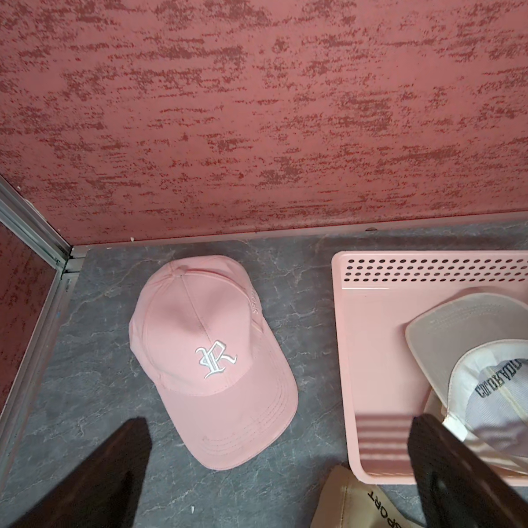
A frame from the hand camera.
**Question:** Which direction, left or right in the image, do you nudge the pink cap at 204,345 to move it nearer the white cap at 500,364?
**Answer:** Right

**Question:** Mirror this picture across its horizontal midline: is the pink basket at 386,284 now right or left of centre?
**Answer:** Right

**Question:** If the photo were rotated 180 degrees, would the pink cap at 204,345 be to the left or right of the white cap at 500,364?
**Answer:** Right

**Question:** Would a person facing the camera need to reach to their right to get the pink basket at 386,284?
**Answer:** No

